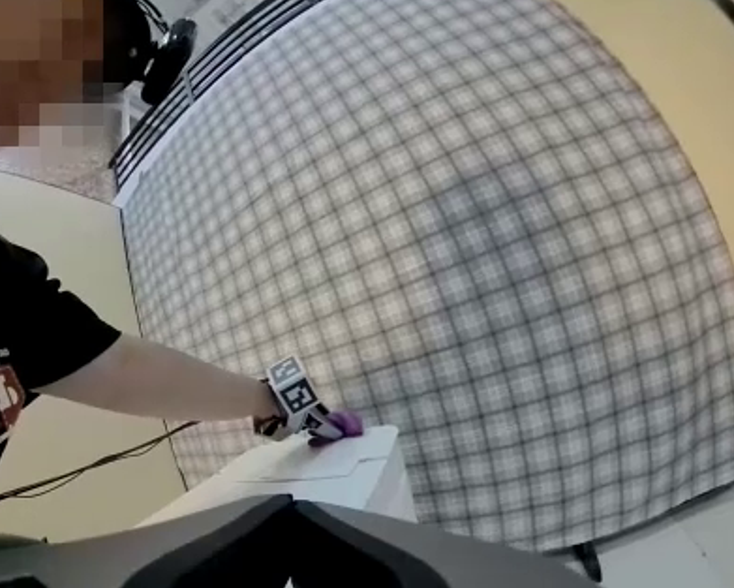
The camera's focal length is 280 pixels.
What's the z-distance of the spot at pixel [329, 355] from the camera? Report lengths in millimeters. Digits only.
704
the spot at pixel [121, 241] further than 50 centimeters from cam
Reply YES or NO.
YES
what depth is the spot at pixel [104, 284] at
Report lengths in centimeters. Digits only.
93.9
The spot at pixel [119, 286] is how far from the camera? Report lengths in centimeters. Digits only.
101.6
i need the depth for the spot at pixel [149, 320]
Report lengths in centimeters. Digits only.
101.6
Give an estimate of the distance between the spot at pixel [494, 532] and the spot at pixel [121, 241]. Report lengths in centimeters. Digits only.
187.5
